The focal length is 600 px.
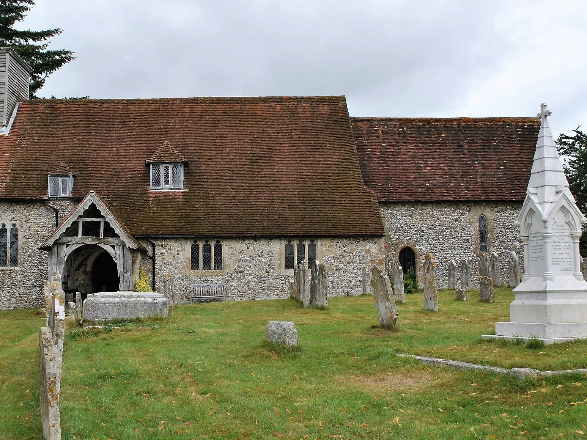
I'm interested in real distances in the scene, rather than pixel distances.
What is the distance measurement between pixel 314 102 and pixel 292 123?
1.85 meters

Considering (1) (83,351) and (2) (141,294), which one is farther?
(2) (141,294)

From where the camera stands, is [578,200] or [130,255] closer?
[130,255]

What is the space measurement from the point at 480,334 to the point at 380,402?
16.7 feet

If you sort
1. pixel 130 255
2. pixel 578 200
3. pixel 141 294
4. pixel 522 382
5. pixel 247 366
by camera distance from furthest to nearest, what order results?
pixel 578 200 > pixel 130 255 > pixel 141 294 > pixel 247 366 > pixel 522 382

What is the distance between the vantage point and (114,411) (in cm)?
863

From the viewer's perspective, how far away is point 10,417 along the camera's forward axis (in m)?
8.99

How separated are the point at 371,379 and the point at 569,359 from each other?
3.04 m

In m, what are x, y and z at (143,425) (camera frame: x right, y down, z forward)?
(-2.04, 2.79, 8.13)

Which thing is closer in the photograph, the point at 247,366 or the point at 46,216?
the point at 247,366

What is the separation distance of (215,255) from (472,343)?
571 inches

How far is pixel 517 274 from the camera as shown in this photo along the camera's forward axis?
25.2m

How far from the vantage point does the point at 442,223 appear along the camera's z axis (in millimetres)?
27606

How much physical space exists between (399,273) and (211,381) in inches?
453

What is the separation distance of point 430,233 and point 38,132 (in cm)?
1854

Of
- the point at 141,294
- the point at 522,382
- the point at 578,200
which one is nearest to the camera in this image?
the point at 522,382

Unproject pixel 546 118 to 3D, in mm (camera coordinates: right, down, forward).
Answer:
(5166, -2075, 12653)

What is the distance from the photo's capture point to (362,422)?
8052 millimetres

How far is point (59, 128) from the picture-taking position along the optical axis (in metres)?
27.6

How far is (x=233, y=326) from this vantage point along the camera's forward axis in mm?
16460

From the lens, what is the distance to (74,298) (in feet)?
76.6

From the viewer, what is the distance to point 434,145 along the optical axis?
29.8 meters

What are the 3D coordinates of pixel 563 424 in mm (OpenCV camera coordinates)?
(3148, 2386, 7281)
